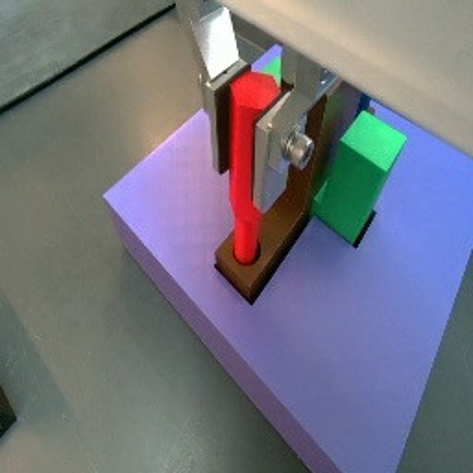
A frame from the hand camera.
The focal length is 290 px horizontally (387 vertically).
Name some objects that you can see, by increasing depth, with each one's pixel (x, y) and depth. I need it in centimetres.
1. brown block: [331, 117]; 16.1 cm
2. green block: [364, 159]; 16.6 cm
3. purple board: [340, 344]; 17.2 cm
4. green block: [272, 69]; 20.3 cm

